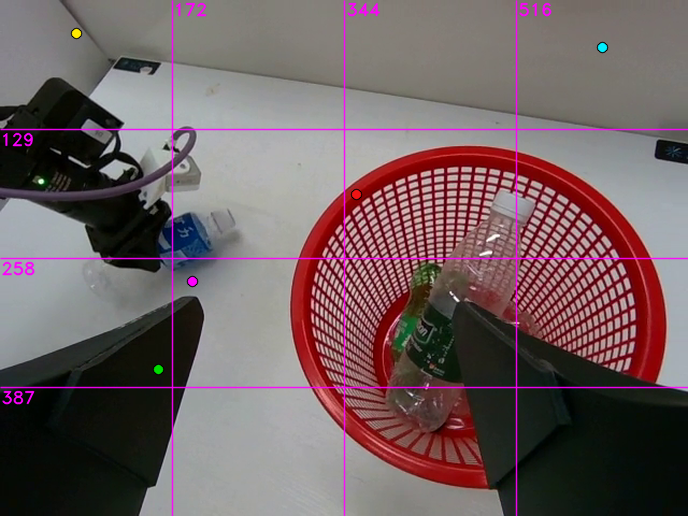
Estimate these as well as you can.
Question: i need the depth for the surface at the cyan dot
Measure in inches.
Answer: Around 19.9 inches.

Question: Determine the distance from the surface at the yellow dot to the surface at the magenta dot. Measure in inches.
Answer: Around 25.3 inches.

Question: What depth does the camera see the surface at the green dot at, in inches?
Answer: Around 4.6 inches.

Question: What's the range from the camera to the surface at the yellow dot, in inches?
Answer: Around 33.6 inches.

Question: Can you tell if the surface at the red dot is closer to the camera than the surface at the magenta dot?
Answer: Yes.

